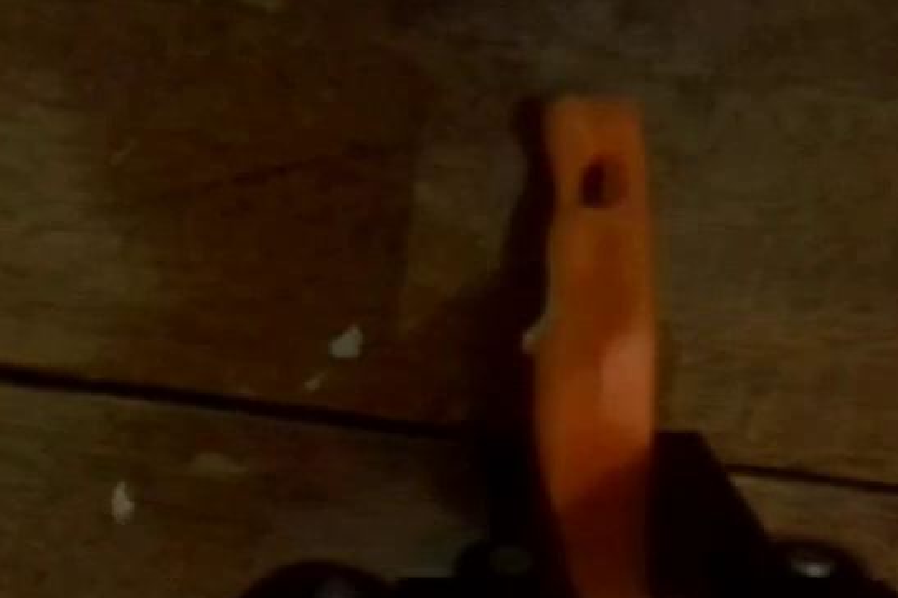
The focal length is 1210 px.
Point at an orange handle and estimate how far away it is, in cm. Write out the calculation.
Position in the image: (593, 352)
Edges: (534, 383), (654, 383)
Size in pixels = 654 - 534 = 120 px
Actual size: about 1.5 cm
Depth = focal length * actual size / size in pixels = 1210 * 1.5 / 120 = 15.1 cm
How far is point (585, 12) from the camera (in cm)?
16.4
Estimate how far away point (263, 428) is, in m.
0.175
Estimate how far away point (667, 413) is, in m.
0.180
